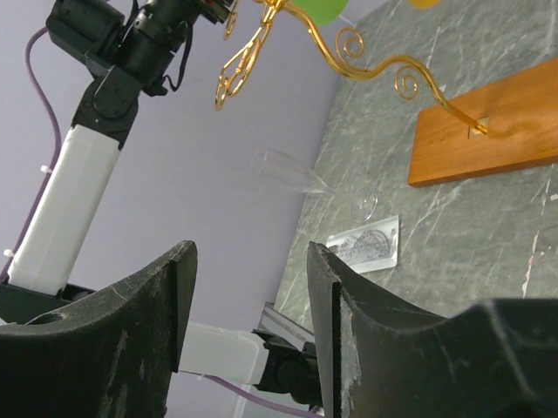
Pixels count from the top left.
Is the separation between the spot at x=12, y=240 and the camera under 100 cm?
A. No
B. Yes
B.
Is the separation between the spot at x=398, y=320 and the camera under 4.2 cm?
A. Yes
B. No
B.
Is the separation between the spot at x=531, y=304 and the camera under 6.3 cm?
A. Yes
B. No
A.
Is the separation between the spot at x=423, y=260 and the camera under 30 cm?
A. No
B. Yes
A.
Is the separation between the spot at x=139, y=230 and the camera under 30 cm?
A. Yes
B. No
B.
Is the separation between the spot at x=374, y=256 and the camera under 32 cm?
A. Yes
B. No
B.
